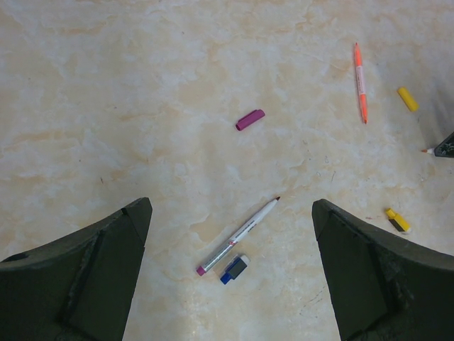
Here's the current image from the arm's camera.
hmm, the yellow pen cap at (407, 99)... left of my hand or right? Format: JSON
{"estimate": "right"}

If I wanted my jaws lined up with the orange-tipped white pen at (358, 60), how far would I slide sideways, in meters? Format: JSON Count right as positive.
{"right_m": 0.196}

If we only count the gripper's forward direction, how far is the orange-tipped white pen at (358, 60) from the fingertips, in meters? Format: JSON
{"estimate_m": 0.329}

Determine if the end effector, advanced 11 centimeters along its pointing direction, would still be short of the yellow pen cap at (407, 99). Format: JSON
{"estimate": true}

